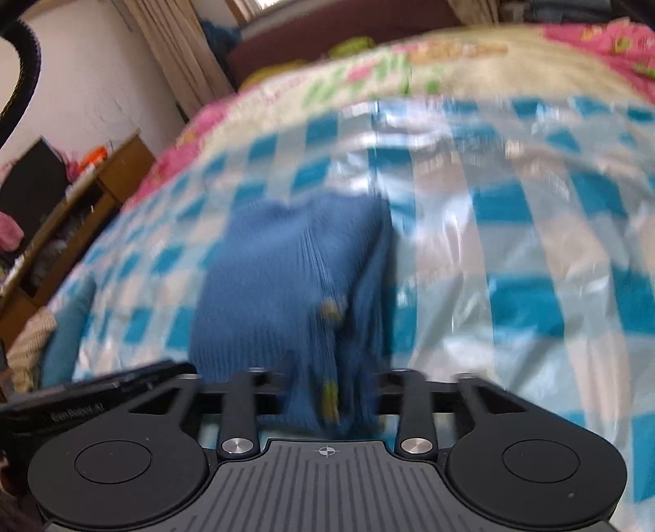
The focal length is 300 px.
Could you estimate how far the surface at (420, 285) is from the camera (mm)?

220

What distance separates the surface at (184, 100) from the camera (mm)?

1884

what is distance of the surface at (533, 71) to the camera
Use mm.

379

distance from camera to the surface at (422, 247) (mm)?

242

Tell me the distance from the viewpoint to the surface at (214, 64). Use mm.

1729

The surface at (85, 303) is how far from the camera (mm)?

470

